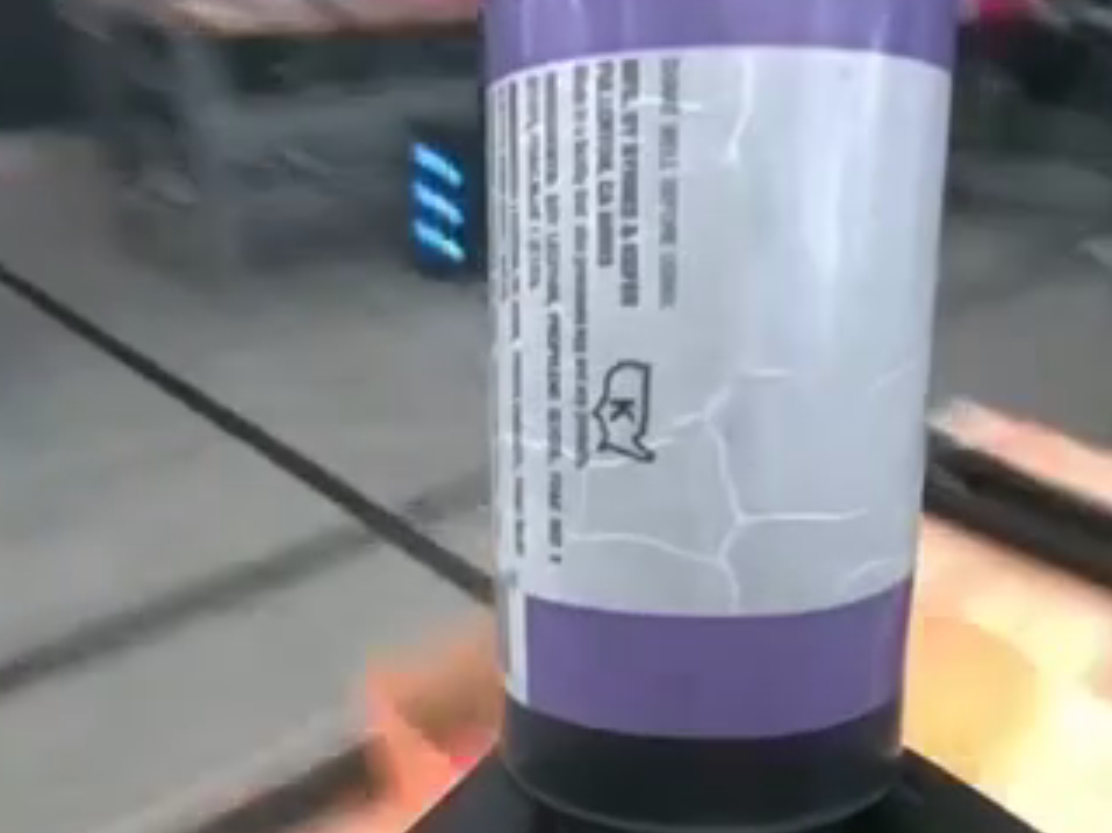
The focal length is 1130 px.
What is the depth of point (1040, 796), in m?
0.573
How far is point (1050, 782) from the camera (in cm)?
58.5
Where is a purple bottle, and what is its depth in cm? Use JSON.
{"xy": [716, 74], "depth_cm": 7.1}
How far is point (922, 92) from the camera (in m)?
0.076
